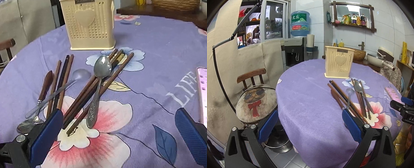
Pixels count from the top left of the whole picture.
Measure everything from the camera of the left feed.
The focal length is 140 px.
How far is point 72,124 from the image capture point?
0.19 meters

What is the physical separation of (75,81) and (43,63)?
14.1cm

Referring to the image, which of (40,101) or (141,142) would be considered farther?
(40,101)

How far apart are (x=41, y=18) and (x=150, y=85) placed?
43.65 inches

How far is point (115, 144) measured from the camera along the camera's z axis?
16.2 centimetres

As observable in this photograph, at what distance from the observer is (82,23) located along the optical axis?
13.16 inches

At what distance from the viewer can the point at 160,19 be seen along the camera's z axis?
1.877ft

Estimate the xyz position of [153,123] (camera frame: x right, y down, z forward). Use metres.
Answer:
(0.067, 0.055, 0.175)

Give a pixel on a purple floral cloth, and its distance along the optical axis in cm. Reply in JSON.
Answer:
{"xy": [163, 50], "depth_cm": 33.2}

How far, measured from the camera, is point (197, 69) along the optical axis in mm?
238

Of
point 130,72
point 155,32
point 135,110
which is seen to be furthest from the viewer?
point 155,32

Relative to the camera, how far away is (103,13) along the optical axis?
1.012ft

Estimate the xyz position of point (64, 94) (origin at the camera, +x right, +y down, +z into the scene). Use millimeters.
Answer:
(-74, 20, 254)

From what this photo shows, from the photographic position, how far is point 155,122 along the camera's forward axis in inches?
6.93

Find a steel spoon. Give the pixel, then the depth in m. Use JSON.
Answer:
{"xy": [99, 77], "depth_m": 0.271}

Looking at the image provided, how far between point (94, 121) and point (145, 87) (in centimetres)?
10.5

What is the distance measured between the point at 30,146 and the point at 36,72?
0.29 m

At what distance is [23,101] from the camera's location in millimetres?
246

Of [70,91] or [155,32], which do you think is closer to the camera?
[70,91]

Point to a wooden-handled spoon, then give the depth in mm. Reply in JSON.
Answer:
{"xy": [42, 93], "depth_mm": 254}

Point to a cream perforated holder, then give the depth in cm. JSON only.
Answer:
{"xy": [90, 23], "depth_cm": 33.2}

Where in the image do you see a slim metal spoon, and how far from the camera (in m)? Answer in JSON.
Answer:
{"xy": [64, 88], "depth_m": 0.261}
